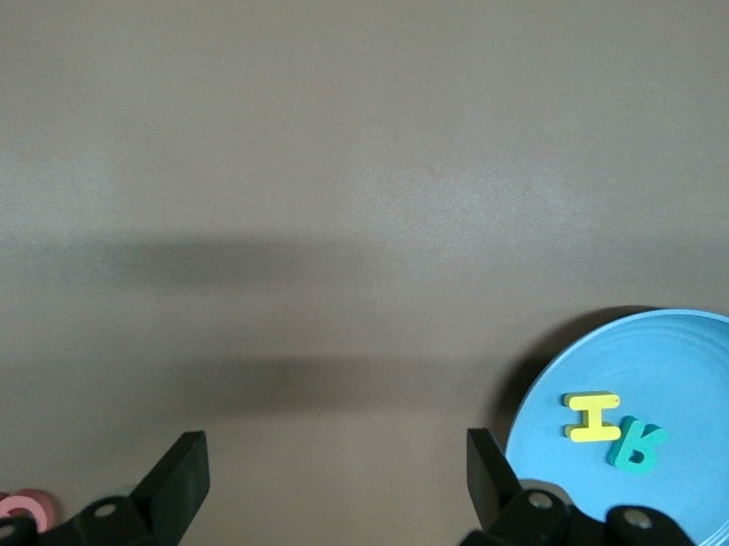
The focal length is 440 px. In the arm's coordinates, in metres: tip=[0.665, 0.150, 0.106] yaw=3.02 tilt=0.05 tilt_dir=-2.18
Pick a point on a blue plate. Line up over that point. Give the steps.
Blue plate: pixel (671, 375)
Going straight down, the gripper lands at: (343, 358)
Gap right in the image ≈ 0.207 m
Gap up in the image ≈ -0.016 m
Image right, in the arm's axes = (cos(yaw), sin(yaw)) = (cos(3.02), sin(3.02)) = (-0.993, 0.121)
Image up, in the arm's axes = (-sin(yaw), cos(yaw)) = (-0.121, -0.993)
Move = gap right · image right + gap up · image up = 0.207 · (-0.993, 0.121) + (-0.016) · (-0.121, -0.993) = (-0.204, 0.041) m
New position = tip + move = (0.665, 0.150) + (-0.204, 0.041) = (0.461, 0.191) m
Distance to move = √((-0.204)² + 0.041²) = 0.208 m
Lined up before the move (within 0.02 m)? 0.208 ≥ 0.02, so no
